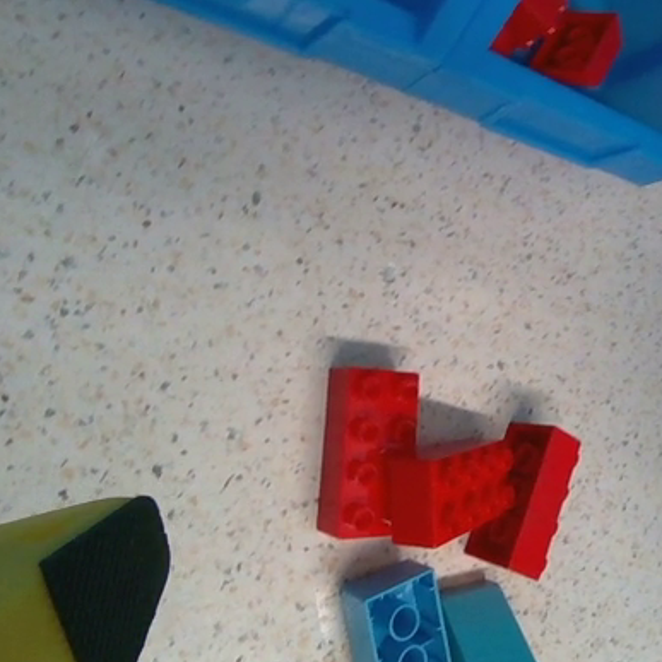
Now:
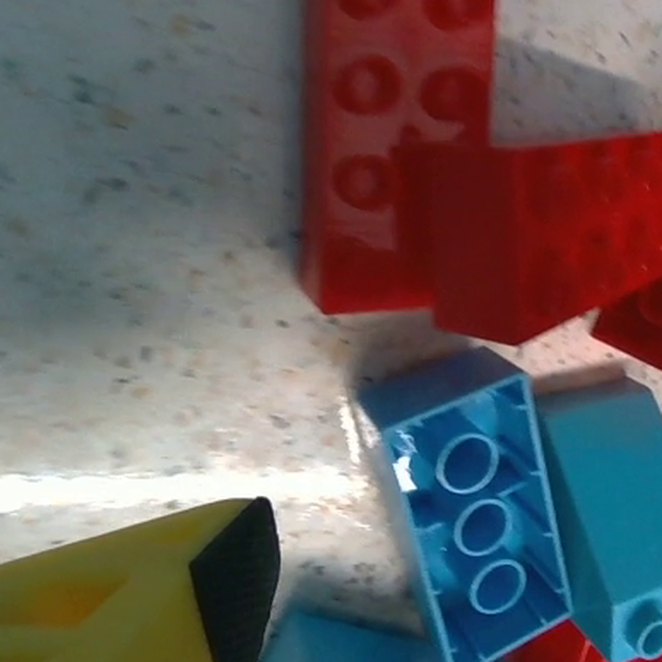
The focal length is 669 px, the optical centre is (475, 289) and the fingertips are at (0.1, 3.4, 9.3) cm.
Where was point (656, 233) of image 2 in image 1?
[494, 493]
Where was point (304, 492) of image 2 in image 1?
[309, 653]
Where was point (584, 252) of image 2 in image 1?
[463, 504]
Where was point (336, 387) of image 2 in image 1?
[329, 585]
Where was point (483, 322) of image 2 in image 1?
[415, 540]
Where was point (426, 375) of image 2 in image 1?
[379, 575]
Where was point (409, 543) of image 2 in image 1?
out of view
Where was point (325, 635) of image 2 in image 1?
out of view
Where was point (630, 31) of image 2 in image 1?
[477, 389]
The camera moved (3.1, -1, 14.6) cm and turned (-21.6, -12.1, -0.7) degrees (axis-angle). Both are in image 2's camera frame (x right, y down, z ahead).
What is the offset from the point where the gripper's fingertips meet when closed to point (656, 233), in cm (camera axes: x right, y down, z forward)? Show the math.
In image 1: (494, 493)
Lens distortion: small
With the camera's turn undone = (494, 493) rotated by (21.6, 12.1, 0.7) degrees = (635, 237)
Parallax in x = 635 - 656 = -21 px
Pixels from centre = 635 - 475 = 160 px
Depth = (focal length · move right - pixels from centre · move ahead) / parallax = (669 · 3.1 - 160 · 14.6) / (-21) = (2073.9 - 2336) / (-21) = -262.1 / (-21) = 12.5 cm
Right of the camera = (x - centre x) · depth / focal length = (656 - 475) · 12.5 / 669 = 3.4 cm
Down from the camera = (y - centre y) · depth / focal length = (233 - 289) · 12.5 / 669 = -1.0 cm
Offset = (right, down, depth) - fingertips = (3.4, -1.0, 12.5) - (0.1, 3.4, 9.3) = (3.3, -4.4, 3.2) cm
Between the fingers? no
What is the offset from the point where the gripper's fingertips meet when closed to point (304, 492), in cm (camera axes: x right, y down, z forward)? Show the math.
In image 1: (309, 653)
Lens distortion: small
With the camera's turn undone = (309, 653) rotated by (21.6, 12.1, 0.7) degrees = (463, 364)
Parallax in x = 463 - 304 = 159 px
Pixels from centre = 463 - 475 = -12 px
Depth = (focal length · move right - pixels from centre · move ahead) / parallax = (669 · 3.1 - (-12) · 14.6) / 159 = (2073.9 - (-175.2)) / 159 = 2249.1 / 159 = 14.1 cm
Right of the camera = (x - centre x) · depth / focal length = (304 - 475) · 14.1 / 669 = -3.6 cm
Down from the camera = (y - centre y) · depth / focal length = (492 - 289) · 14.1 / 669 = 4.3 cm
Offset = (right, down, depth) - fingertips = (-3.6, 4.3, 14.1) - (0.1, 3.4, 9.3) = (-3.7, 0.9, 4.8) cm
Between the fingers? no
